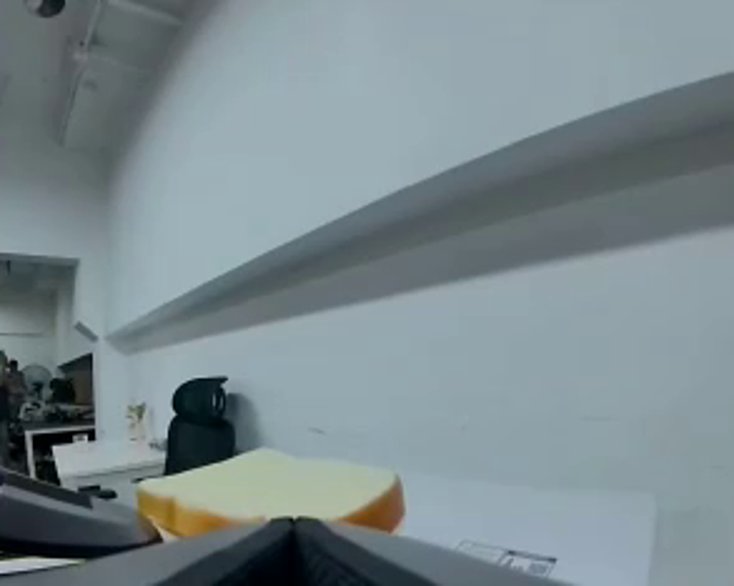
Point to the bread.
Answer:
(266, 492)

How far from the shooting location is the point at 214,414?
1206 millimetres

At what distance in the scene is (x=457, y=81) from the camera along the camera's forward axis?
0.67m

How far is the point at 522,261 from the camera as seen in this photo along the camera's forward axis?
735 mm

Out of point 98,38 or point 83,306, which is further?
point 83,306

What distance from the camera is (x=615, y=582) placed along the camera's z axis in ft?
0.76

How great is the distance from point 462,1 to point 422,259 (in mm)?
549

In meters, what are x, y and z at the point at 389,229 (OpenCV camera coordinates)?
(0.058, -0.159, 0.953)

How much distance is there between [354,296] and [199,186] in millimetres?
872

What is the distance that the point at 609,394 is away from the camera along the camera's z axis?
0.60m

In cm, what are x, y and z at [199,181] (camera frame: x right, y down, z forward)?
(-66.4, -46.9, 141.6)

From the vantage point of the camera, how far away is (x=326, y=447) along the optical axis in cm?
101.8

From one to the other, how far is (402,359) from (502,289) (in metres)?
0.28

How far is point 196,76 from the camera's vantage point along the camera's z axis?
5.155 ft

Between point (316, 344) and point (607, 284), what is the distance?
754 millimetres

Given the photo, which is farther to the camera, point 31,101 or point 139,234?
point 31,101

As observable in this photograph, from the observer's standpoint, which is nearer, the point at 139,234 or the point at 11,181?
the point at 139,234

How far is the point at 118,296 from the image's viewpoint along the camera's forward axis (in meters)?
2.25
